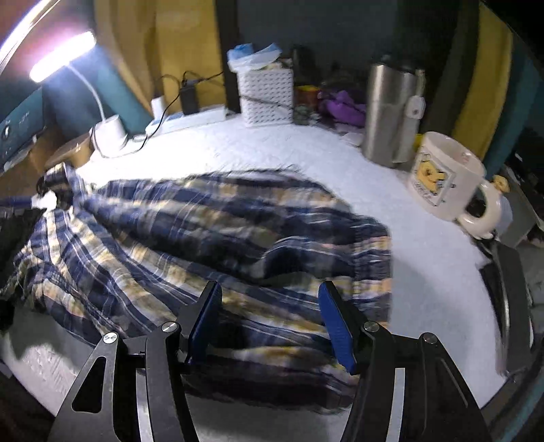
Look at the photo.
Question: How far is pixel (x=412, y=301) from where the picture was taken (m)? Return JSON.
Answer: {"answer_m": 0.146}

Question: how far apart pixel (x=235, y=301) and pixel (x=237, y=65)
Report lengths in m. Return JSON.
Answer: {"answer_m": 0.378}

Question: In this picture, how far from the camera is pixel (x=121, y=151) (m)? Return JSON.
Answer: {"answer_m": 0.369}

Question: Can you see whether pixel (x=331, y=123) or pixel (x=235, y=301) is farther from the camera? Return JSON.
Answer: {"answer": "pixel (x=331, y=123)"}

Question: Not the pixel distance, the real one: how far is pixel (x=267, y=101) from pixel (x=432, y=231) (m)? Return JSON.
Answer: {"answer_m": 0.339}

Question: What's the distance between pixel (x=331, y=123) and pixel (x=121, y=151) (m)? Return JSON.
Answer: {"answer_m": 0.467}

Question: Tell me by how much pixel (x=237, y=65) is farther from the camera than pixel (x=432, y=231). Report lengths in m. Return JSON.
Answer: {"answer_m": 0.091}

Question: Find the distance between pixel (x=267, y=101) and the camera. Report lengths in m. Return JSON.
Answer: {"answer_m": 0.331}

